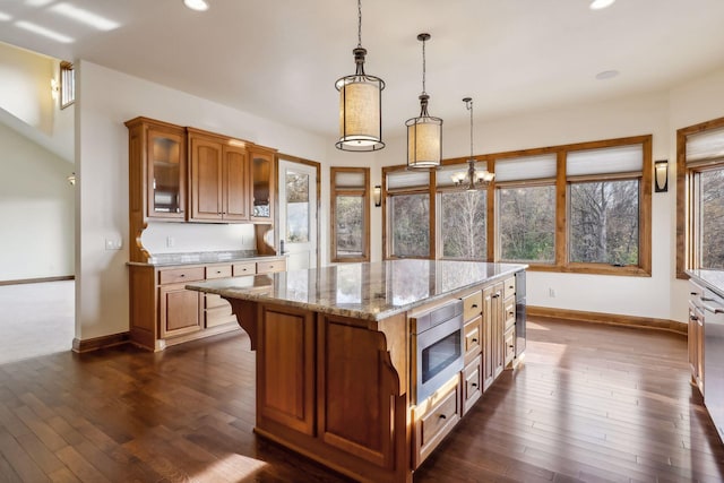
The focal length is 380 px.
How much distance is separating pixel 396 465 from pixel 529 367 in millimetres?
2125

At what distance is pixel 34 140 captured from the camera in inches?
329

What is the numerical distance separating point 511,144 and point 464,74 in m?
1.96

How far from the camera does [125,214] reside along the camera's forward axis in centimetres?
405

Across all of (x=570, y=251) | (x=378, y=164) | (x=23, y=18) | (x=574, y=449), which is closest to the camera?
(x=574, y=449)

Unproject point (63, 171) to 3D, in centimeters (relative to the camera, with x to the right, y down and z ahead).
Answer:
(-710, -167, 895)

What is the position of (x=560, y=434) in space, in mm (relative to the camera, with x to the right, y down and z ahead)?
(1165, 1135, 2207)

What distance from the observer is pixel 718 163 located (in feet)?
13.2

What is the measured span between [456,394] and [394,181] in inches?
197

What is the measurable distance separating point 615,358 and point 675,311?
169 cm

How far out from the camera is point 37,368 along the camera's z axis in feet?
10.8

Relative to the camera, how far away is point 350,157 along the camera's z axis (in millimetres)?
6785

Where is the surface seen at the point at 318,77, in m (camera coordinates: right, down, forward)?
(-0.48, -1.80, 4.12)

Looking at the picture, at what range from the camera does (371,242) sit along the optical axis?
6934 millimetres

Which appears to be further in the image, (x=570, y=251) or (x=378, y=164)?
(x=378, y=164)

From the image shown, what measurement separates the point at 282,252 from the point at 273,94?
233 cm

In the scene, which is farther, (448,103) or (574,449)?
(448,103)

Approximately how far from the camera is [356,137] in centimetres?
200

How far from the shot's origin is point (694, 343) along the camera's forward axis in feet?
9.07

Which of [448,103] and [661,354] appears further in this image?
[448,103]

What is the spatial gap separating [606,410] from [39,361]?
470 centimetres

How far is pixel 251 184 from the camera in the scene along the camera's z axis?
4.91 m

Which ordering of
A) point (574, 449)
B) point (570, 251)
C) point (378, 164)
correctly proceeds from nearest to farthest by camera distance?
point (574, 449), point (570, 251), point (378, 164)
